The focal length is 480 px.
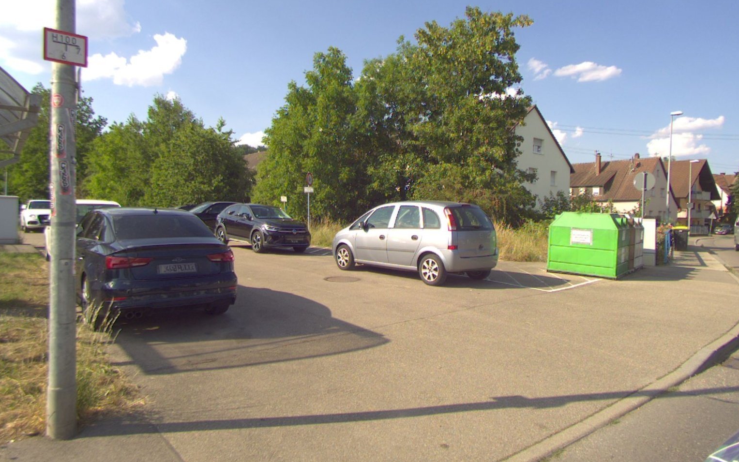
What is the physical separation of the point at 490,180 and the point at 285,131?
11742 mm

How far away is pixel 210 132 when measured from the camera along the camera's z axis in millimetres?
38905

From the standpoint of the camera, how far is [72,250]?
2980mm

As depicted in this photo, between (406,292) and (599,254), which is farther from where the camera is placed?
(599,254)

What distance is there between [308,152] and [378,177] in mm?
4511

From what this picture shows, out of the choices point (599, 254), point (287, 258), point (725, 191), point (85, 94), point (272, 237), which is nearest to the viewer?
point (85, 94)

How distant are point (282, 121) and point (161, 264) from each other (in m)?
23.3

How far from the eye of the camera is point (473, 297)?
816cm

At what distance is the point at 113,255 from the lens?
5.08 m

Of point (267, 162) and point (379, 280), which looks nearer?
point (379, 280)

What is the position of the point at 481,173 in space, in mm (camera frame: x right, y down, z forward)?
(5285, -2637, 23152)

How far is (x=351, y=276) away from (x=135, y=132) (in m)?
44.8

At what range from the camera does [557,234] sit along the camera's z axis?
11.9 meters

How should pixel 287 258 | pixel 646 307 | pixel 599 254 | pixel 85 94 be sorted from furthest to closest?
pixel 287 258 → pixel 599 254 → pixel 646 307 → pixel 85 94

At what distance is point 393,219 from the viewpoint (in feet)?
33.2

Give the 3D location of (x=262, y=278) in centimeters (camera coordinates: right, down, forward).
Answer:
(-212, 90, 942)

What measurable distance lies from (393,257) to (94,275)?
19.5ft

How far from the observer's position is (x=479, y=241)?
30.6 feet

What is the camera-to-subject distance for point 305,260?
1280 centimetres

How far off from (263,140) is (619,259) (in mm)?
21633

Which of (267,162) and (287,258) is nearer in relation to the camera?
(287,258)

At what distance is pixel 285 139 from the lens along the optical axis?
26654 millimetres

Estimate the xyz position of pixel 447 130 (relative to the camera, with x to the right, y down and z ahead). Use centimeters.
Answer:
(404, -507, 2528)
